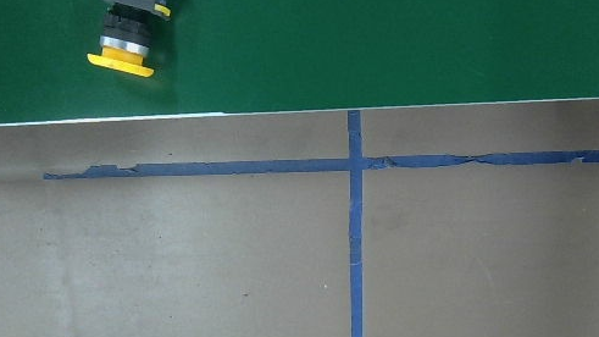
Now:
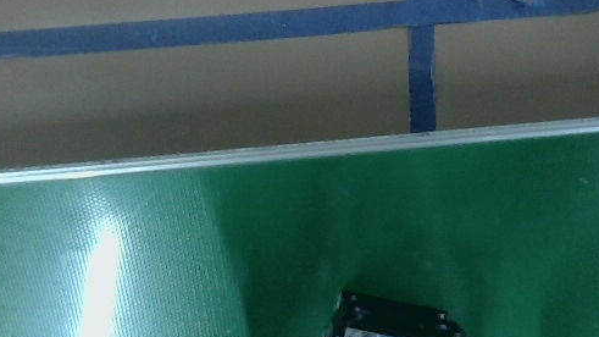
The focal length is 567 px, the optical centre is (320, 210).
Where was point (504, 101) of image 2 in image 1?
out of view
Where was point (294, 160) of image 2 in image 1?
out of view
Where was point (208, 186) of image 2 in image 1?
out of view
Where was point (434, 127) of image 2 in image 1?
out of view
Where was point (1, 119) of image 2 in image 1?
out of view
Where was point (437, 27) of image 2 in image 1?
out of view
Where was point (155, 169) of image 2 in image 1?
out of view
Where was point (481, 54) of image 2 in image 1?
out of view
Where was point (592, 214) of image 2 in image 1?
out of view
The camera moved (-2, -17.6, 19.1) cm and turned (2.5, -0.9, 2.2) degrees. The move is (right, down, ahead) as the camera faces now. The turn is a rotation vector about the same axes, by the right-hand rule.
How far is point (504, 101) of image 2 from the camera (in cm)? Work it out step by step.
Match in image 1: out of view, so can't triangulate
Estimated depth: about 21.7 cm
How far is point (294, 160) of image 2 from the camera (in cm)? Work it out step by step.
Match in image 1: out of view, so can't triangulate
Estimated depth: about 15.4 cm
